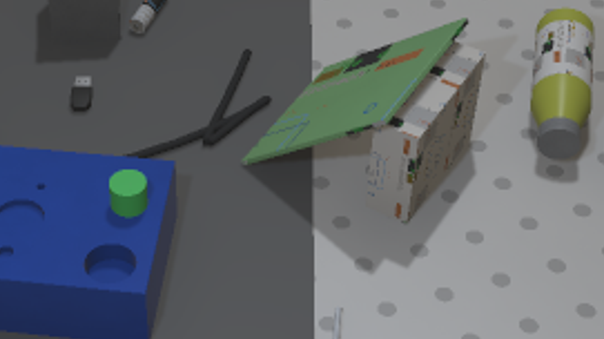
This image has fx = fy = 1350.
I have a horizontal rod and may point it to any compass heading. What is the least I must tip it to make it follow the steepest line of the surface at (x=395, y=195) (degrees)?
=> 90 deg
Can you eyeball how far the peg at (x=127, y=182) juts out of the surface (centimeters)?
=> 2.0 cm
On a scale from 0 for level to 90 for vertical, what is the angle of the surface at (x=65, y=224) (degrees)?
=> 0 deg
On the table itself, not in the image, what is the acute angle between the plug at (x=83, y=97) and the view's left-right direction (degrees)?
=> 88 deg
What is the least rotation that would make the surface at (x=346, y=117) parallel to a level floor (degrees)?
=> 41 deg
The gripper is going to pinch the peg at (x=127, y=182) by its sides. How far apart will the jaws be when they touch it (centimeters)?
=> 2.5 cm
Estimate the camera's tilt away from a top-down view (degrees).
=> 45 deg
